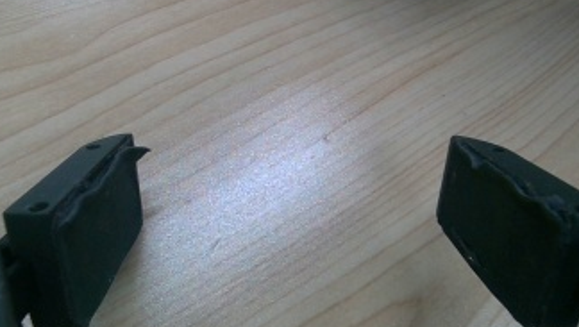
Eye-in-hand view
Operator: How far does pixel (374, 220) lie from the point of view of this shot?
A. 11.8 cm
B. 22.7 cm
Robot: A
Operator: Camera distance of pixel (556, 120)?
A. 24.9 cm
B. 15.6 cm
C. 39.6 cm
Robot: B
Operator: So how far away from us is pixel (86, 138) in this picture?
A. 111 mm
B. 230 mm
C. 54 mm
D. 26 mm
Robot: A
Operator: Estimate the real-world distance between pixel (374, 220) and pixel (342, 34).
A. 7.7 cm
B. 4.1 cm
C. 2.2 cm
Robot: A
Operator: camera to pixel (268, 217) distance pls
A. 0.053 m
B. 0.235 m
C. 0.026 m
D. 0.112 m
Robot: D
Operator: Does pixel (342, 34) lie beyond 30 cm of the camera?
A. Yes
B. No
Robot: B
